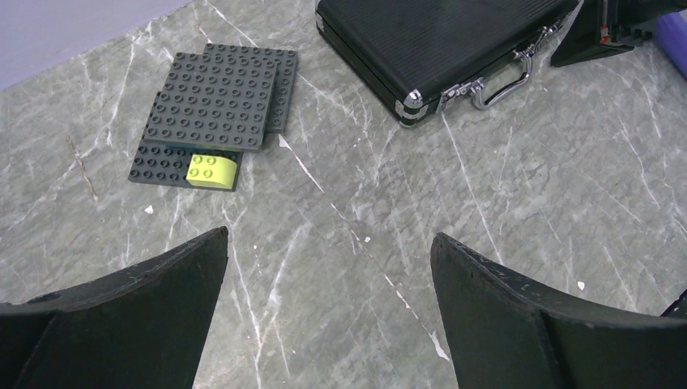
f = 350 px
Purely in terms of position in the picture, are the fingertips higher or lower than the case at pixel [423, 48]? lower
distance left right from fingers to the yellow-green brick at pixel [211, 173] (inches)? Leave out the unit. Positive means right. -5.7
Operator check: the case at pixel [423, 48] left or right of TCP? right
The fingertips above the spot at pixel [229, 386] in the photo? yes
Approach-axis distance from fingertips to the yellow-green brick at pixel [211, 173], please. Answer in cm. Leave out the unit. 18.6
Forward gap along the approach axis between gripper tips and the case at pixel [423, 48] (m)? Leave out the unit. 0.323
